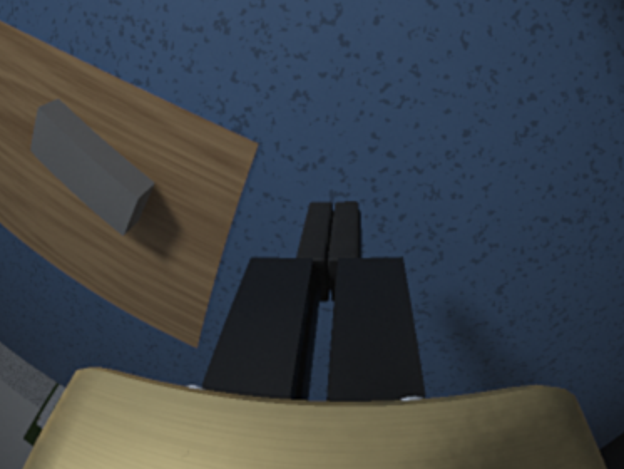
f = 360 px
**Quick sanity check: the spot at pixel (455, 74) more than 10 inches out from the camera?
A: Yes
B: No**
B

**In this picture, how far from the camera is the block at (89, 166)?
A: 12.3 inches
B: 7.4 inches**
B

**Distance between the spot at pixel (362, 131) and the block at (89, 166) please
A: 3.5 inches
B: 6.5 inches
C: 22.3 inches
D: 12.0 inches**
B

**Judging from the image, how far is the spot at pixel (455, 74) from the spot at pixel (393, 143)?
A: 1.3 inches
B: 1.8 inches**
B

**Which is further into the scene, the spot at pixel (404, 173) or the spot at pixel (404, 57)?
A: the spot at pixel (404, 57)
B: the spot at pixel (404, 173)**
B

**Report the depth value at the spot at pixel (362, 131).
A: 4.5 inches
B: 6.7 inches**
B

